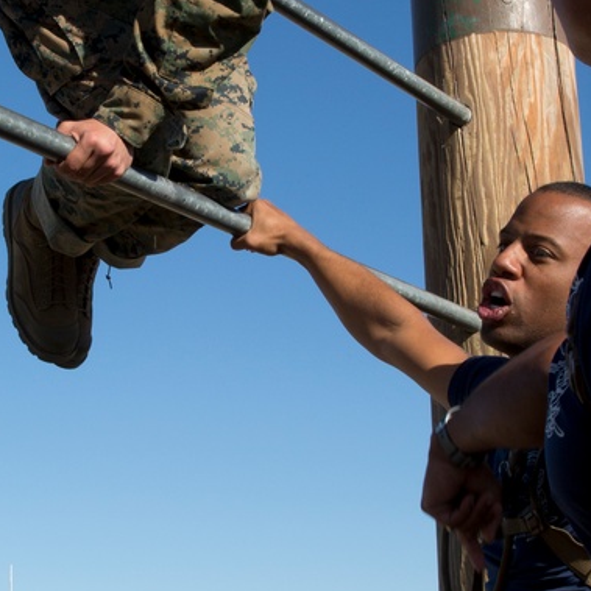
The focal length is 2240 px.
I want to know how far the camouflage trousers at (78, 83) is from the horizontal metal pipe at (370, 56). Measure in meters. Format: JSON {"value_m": 0.40}
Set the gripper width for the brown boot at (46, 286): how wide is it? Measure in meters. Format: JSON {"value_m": 0.13}
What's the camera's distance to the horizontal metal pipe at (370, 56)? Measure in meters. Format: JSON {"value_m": 2.87}
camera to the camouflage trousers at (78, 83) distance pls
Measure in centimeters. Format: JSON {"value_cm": 273}
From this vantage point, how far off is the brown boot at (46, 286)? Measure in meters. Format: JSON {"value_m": 3.02}
